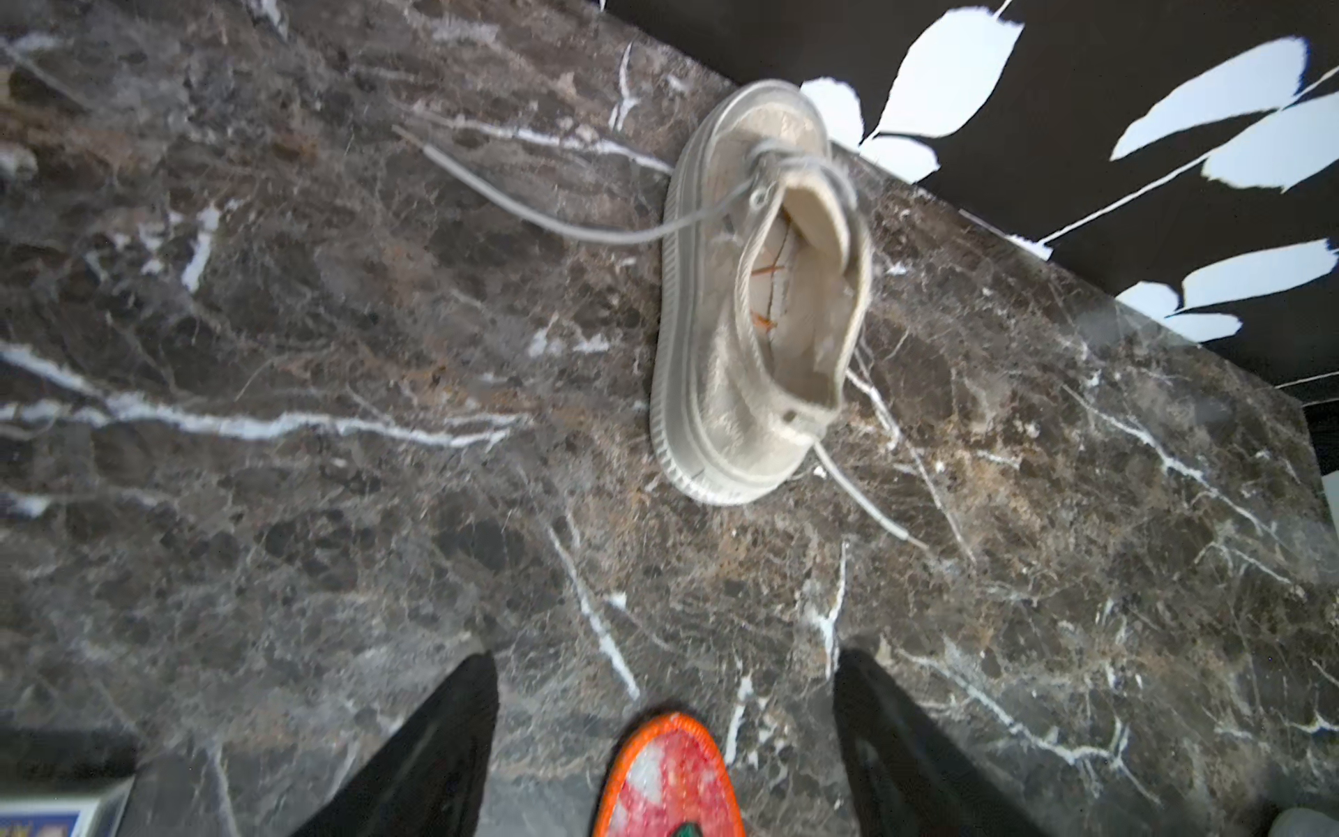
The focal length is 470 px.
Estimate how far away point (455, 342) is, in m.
0.235
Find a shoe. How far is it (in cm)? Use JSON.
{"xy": [750, 254], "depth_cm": 20.3}
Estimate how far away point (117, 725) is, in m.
0.162
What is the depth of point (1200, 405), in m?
0.464
